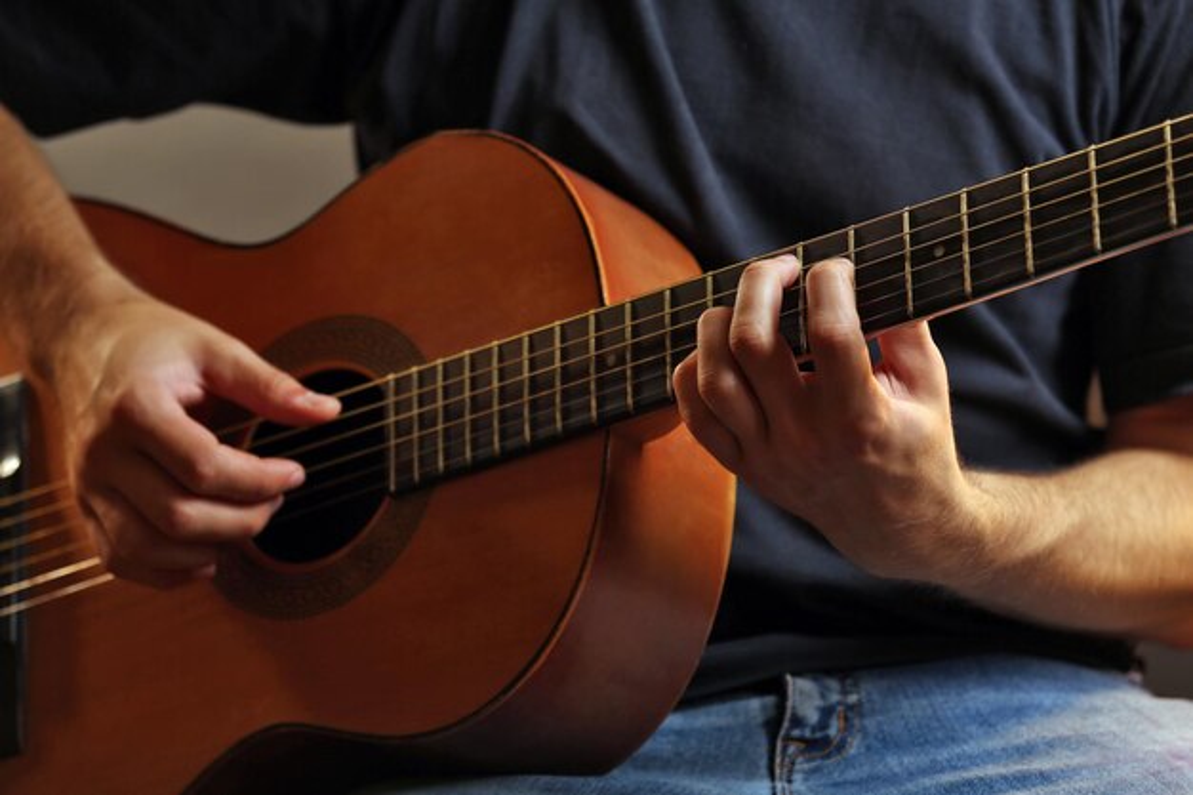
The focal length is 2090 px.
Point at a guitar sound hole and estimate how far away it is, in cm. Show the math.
Location: (328, 471)
Edges: (298, 563), (361, 376)
Span in the image = √((361 - 298)² + (563 - 376)²) = 197 px
Actual span ≈ 9.4 cm
Distance from the camera = focal length · actual span / span in the image = 2090 · 9.4 / 197 = 99.7 cm
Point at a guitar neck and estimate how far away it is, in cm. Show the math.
Location: (885, 286)
Edges: (399, 435), (1188, 166)
Span in the image = √((1188 - 399)² + (435 - 166)²) = 834 px
Actual span ≈ 32.9 cm
Distance from the camera = focal length · actual span / span in the image = 2090 · 32.9 / 834 = 82.4 cm
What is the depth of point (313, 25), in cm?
119.6
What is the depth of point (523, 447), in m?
0.92
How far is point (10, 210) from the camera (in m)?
1.13
